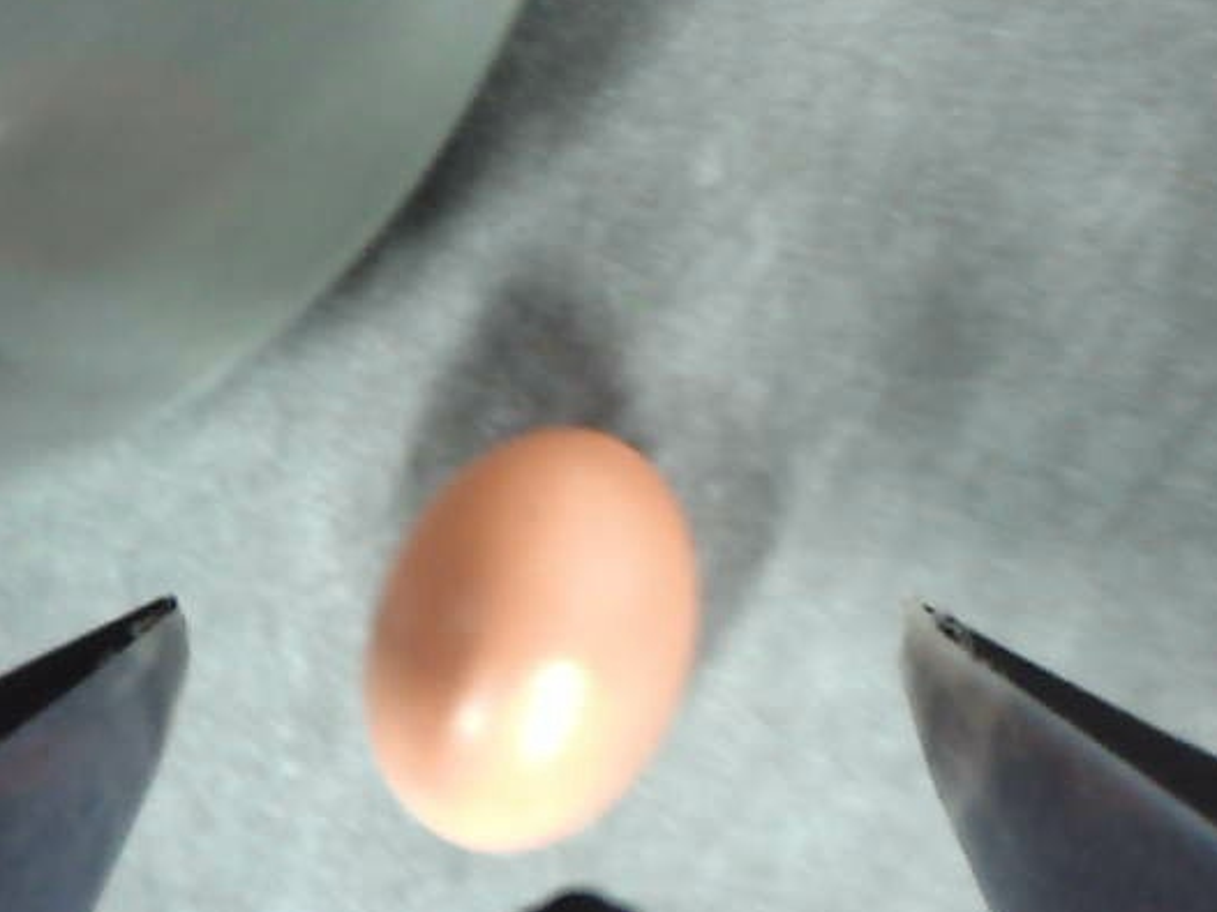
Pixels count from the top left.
range to the egg @ [534, 626] (cm): 12.9
gripper opening for the egg @ [534, 626] (cm): 4.1
